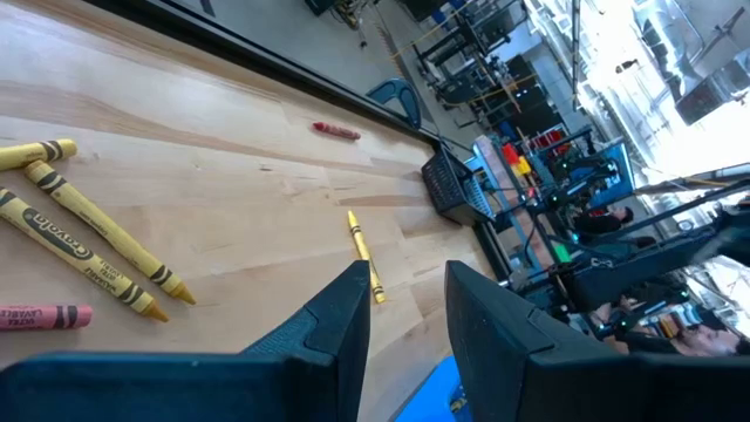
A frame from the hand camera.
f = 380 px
To place the pink crayon seen at (x=21, y=317) at the red crayon seen at (x=321, y=127), the robot would have to move it horizontally to the right in the image.
The displacement taking the yellow crayon seen at (x=42, y=175) to the red crayon seen at (x=321, y=127), expressed in the camera's left/right, up/down and forward/back, is 8.6 cm to the right, 7.7 cm up and 24.6 cm forward.
Camera depth of the pink crayon seen at (x=21, y=317) relative to the red crayon seen at (x=321, y=127): closer.
best vertical move in the frame to get closer to the pink crayon seen at (x=21, y=317): down
